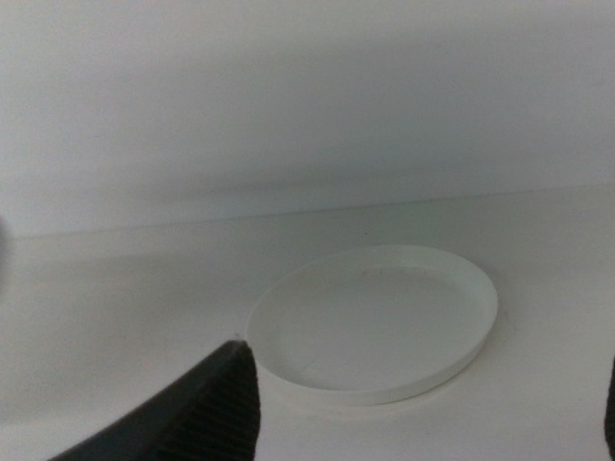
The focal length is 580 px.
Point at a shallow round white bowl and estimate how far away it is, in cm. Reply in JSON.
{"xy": [369, 325], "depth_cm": 44.2}
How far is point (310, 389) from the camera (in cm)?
36.2
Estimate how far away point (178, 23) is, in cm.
56.6
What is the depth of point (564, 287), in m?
0.467
